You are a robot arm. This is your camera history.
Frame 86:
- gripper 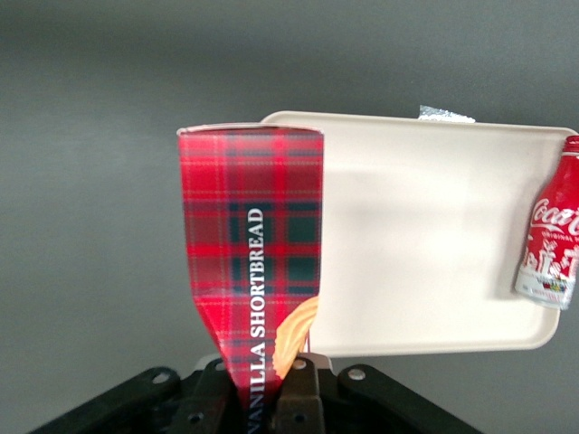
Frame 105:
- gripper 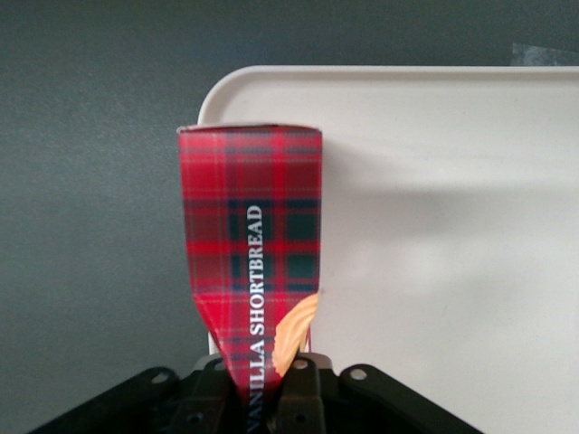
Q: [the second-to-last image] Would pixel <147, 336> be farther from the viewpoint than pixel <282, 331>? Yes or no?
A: Yes
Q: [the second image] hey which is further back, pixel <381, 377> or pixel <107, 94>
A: pixel <107, 94>
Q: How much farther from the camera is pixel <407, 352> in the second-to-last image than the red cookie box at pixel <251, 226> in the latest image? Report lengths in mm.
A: 318
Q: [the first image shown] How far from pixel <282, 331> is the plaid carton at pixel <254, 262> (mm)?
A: 24
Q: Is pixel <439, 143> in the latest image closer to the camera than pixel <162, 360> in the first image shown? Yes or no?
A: Yes
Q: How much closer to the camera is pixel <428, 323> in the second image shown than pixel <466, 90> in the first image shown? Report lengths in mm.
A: 154
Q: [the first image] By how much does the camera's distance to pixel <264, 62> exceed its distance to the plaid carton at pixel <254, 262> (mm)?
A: 243
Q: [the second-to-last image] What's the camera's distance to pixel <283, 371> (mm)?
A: 109
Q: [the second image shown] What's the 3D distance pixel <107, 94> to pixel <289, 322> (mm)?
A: 169
